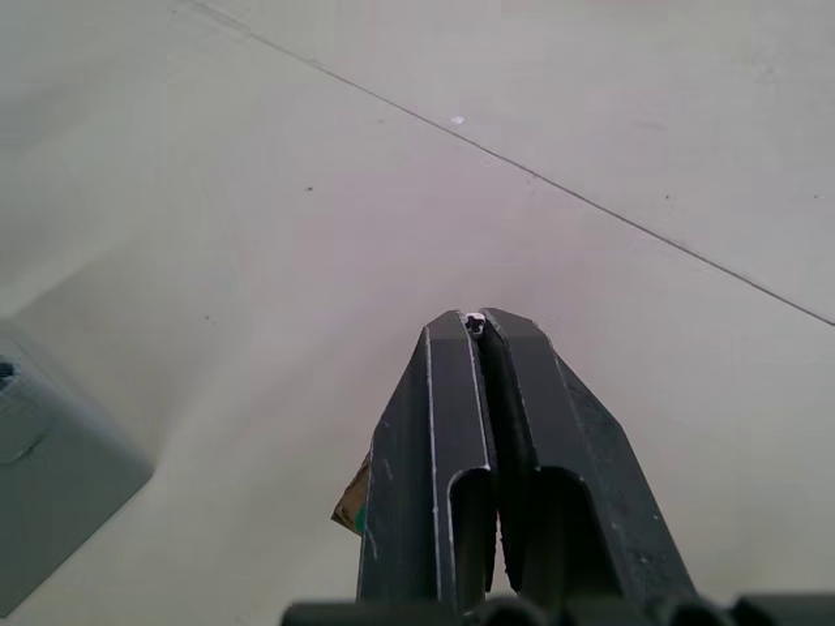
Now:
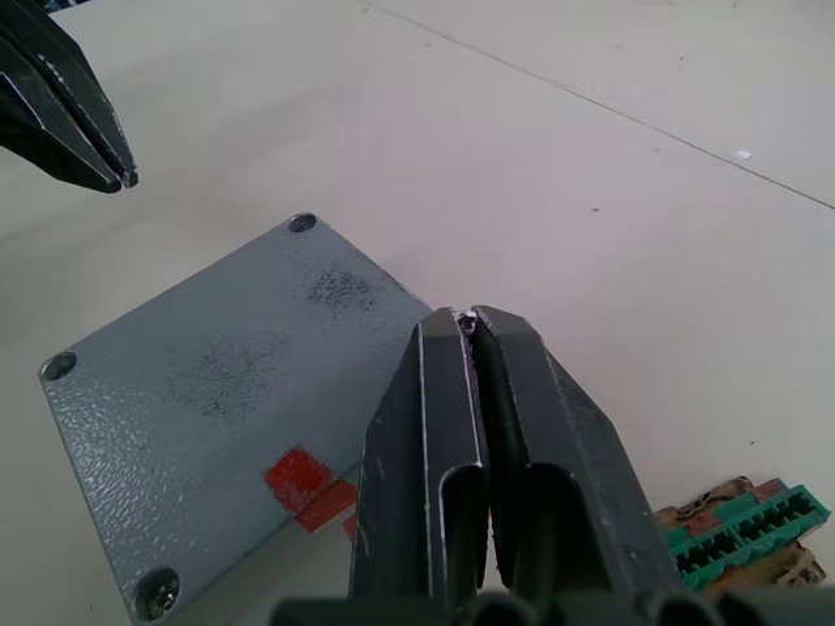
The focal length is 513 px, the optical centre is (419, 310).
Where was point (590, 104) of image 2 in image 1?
[367, 77]
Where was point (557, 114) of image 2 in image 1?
[334, 89]
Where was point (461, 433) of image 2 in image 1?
on the gripper
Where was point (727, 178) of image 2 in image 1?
[484, 147]
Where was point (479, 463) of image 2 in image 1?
on the gripper
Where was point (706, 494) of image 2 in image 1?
hidden
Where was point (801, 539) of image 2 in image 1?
hidden
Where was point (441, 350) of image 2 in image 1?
on the gripper
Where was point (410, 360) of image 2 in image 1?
on the gripper
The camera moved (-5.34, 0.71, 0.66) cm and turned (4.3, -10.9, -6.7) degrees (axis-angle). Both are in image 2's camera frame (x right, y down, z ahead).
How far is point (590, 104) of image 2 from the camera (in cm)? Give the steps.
In image 1: (367, 77)
Lens distortion: small
Without the rotation = (367, 77) rotated by (-4.3, 10.9, 6.7) degrees = (489, 123)
Parallax in x = 489 - 590 = -101 px
Pixels from centre = 489 - 419 = 70 px
Depth = (focal length × move right - pixels from centre × move ahead) / parallax = (513 × (-5.34) - 70 × 0.66) / (-101) = (-2739.42 - 46.2) / (-101) = -2785.62 / (-101) = 27.6 cm
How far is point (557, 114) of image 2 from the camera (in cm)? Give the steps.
In image 1: (334, 89)
Lens distortion: small
Without the rotation = (334, 89) rotated by (-4.3, 10.9, 6.7) degrees = (456, 133)
Parallax in x = 456 - 557 = -101 px
Pixels from centre = 456 - 419 = 37 px
Depth = (focal length × move right - pixels from centre × move ahead) / parallax = (513 × (-5.34) - 37 × 0.66) / (-101) = (-2739.42 - 24.42) / (-101) = -2763.84 / (-101) = 27.4 cm
